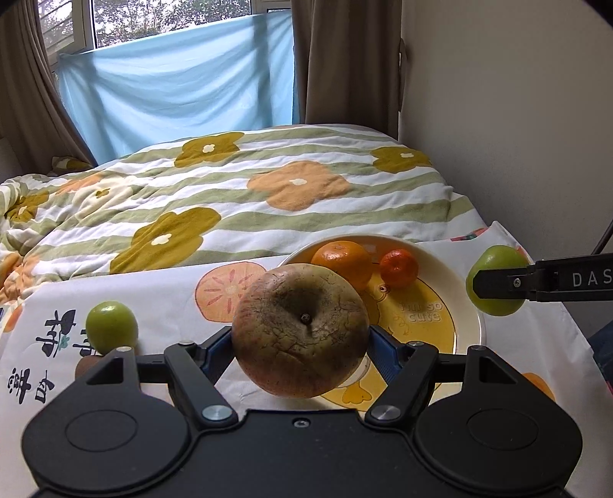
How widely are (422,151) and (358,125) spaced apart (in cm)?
37.1

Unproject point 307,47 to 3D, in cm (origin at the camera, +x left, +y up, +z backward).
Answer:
(-2.5, 104.0, -107.2)

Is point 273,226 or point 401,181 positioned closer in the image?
point 273,226

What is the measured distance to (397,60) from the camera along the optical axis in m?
1.04

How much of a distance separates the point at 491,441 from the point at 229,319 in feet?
0.83

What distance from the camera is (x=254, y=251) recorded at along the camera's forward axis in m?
0.60

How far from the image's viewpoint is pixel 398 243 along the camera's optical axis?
0.29 m

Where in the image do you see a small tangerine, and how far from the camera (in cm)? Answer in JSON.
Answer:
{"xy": [398, 268], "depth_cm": 26.6}

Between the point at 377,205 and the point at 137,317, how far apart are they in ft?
2.07

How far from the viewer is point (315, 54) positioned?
1044mm

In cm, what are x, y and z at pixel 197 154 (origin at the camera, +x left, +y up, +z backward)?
(40.7, 43.4, -100.5)

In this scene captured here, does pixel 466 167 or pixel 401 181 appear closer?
pixel 401 181

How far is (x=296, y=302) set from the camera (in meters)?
0.13

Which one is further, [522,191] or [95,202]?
[95,202]

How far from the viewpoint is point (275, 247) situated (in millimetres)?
614

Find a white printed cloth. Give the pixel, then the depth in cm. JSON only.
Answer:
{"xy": [161, 306], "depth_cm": 28.0}

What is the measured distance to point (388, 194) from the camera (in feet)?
2.49

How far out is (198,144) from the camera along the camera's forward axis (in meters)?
1.05

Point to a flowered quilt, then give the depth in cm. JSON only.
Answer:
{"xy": [249, 184], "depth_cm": 81.3}

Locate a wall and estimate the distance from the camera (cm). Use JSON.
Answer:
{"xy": [517, 114], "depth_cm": 58.1}

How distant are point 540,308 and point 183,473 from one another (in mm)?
347

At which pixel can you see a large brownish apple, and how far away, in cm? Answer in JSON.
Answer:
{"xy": [301, 331], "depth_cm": 12.1}
